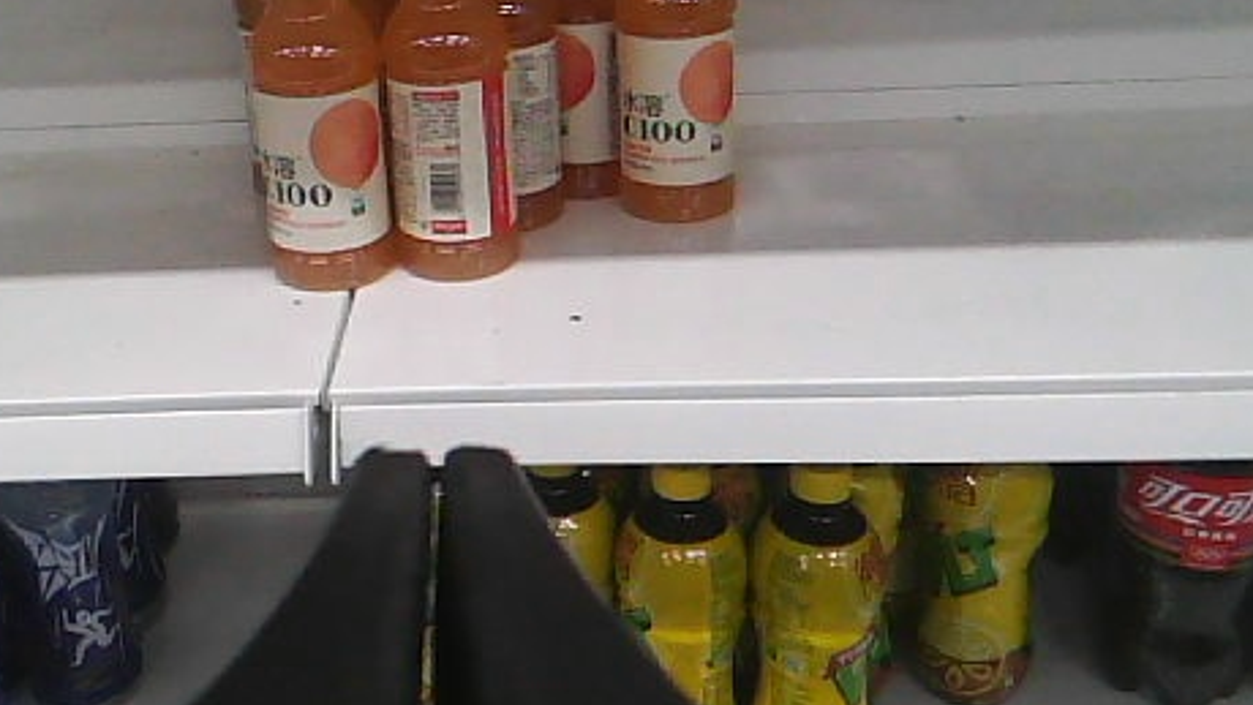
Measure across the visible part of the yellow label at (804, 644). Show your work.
True span ~ 5.3 cm
Edges: (761, 643), (870, 647)
Span in the image = sqrt((870 - 761)**2 + (647 - 643)**2) = 109 px
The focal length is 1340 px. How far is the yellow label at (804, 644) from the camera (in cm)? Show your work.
Depth = focal length * true span / span in the image = 1340 * 5.3 / 109 = 65.2 cm
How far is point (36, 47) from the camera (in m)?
0.887
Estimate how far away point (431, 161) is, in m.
0.657
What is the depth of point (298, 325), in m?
0.647
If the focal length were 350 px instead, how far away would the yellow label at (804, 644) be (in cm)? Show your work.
Depth = focal length * true span / span in the image = 350 * 5.3 / 109 = 17.0 cm
